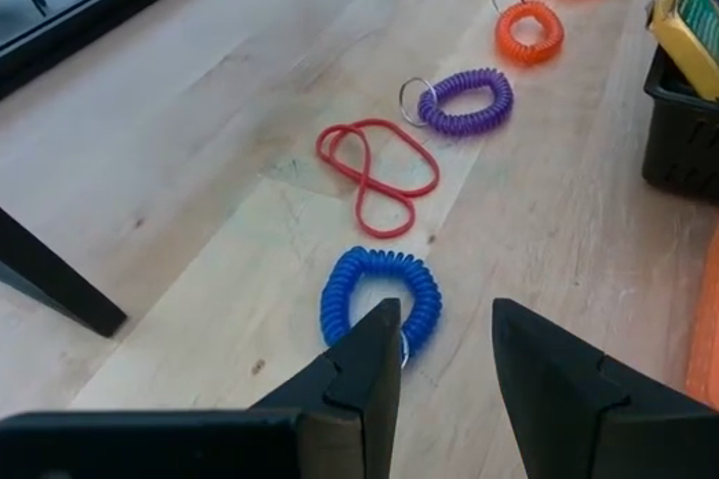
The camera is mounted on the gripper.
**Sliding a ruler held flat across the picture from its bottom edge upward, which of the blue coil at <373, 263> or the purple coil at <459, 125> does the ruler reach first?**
The blue coil.

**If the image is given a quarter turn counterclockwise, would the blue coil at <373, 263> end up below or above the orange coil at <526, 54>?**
Below.

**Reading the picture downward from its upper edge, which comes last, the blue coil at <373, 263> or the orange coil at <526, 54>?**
The blue coil.

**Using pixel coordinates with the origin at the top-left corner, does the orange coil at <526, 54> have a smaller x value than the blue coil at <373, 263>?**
No.

